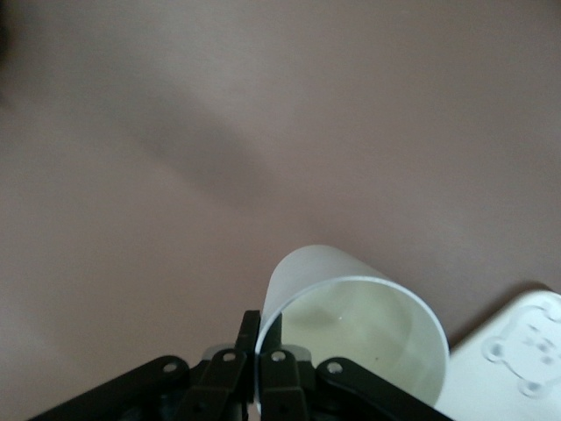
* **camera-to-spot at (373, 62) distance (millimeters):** 337
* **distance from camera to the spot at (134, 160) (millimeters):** 371
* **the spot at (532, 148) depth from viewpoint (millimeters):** 341
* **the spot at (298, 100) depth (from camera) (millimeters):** 348
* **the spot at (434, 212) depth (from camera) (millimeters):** 359
